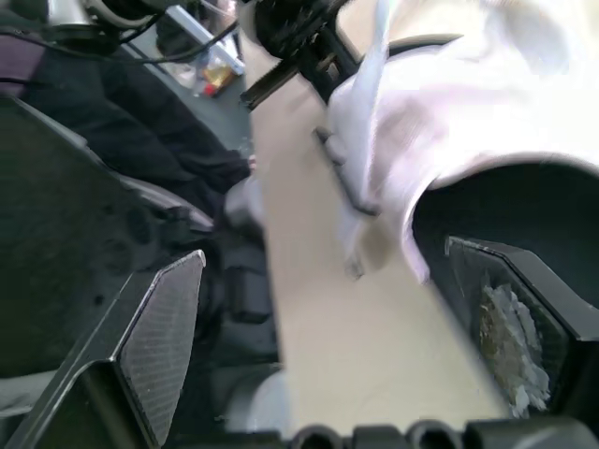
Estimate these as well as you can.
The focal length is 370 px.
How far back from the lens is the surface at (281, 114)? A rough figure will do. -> Around 0.28 m.
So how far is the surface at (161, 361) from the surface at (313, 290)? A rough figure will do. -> 0.15 m
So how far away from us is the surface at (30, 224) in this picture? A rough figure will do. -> The depth is 0.22 m.
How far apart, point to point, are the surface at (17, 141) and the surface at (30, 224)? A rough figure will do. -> I'd say 0.05 m.
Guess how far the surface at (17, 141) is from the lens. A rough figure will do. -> Its depth is about 0.22 m.
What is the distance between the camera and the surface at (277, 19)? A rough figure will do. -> Depth: 0.22 m.
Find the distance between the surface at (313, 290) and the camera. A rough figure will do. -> Estimated at 0.22 m.
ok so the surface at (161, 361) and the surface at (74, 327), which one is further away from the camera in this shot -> I'd go with the surface at (74, 327).
